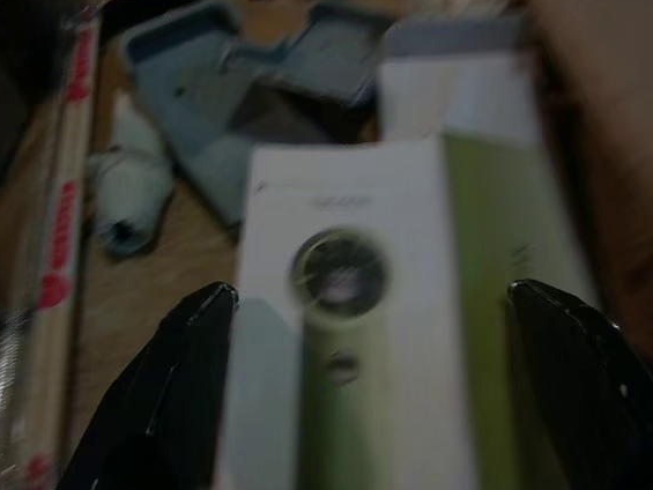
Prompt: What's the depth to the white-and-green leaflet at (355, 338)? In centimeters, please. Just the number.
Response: 11.1

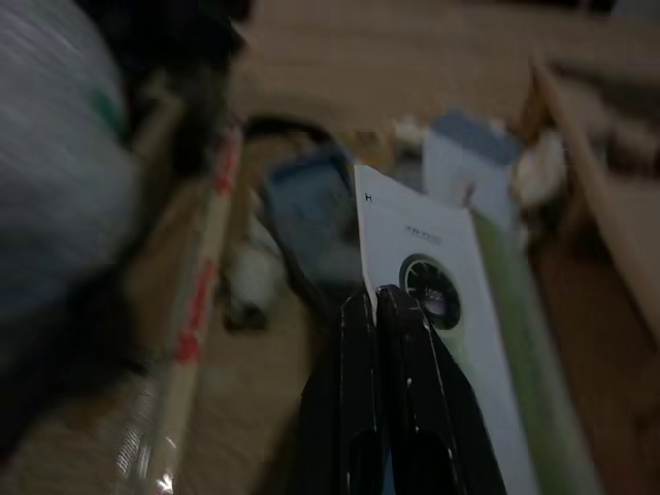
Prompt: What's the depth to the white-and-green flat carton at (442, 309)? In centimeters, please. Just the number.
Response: 13.1

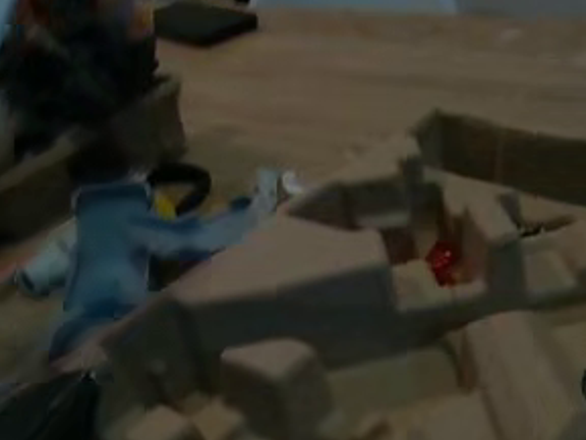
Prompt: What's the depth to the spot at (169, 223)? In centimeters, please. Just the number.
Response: 44.1

